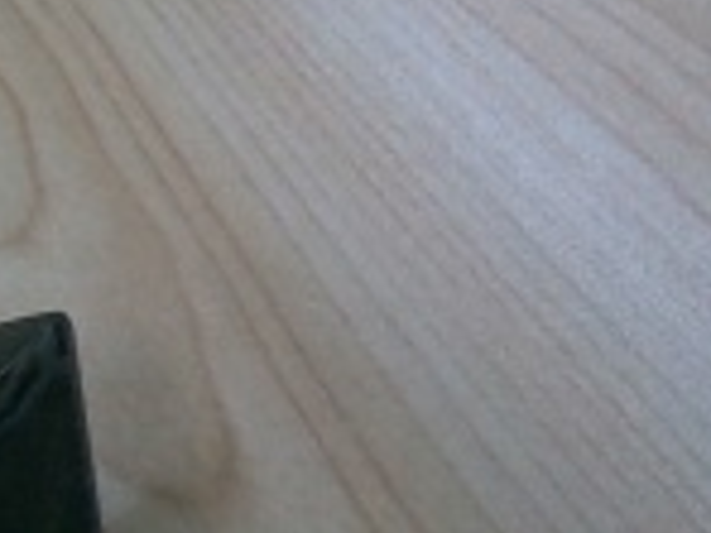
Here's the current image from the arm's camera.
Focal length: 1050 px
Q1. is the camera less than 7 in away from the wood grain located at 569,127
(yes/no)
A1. yes

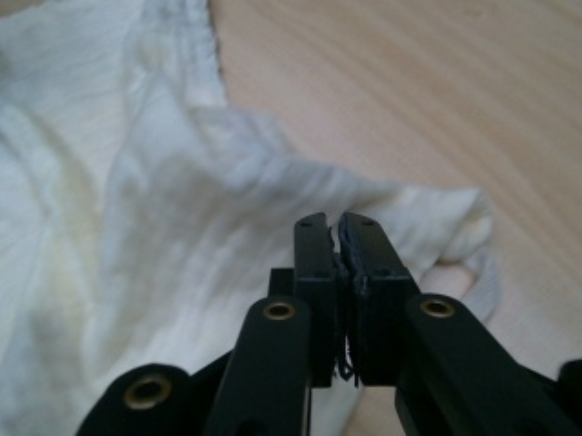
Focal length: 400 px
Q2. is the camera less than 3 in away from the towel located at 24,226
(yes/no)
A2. no

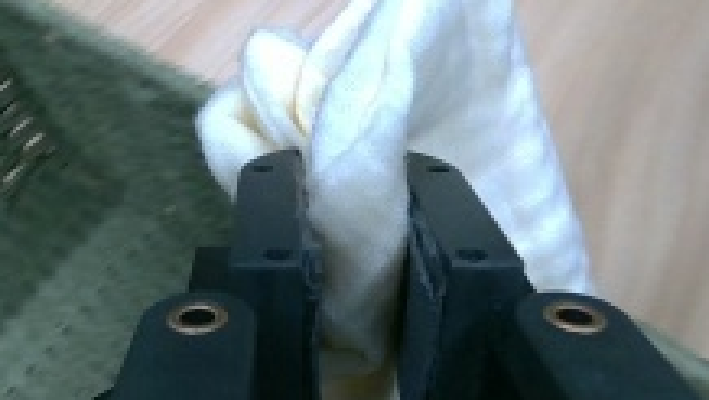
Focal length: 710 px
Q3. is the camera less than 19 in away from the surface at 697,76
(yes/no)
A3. yes

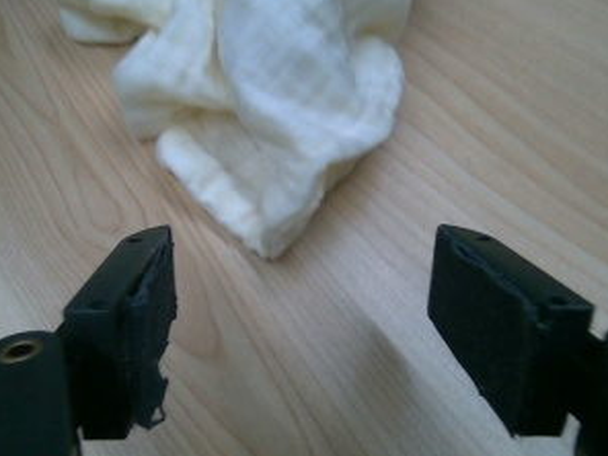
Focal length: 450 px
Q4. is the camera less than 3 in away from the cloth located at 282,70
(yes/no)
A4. no

